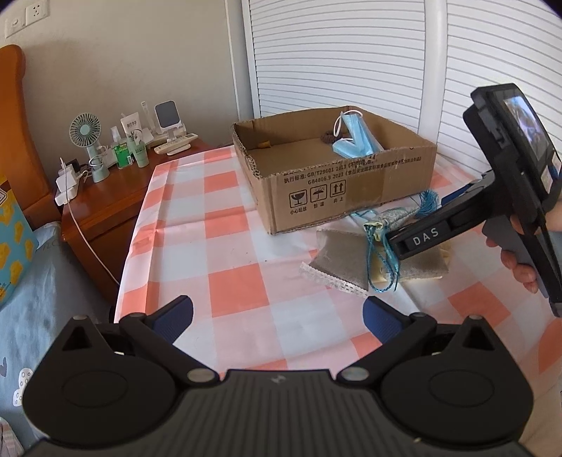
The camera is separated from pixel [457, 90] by 14.9 in.
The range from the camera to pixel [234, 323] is 8.8 in.
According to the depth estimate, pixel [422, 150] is 11.5 in from the camera.
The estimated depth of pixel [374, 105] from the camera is 23.9 in.
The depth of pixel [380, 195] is 12.6 in.
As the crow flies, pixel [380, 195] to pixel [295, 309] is 7.4 in.
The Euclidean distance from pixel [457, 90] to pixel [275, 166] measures 16.4 in.
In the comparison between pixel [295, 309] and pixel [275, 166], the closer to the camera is pixel [295, 309].
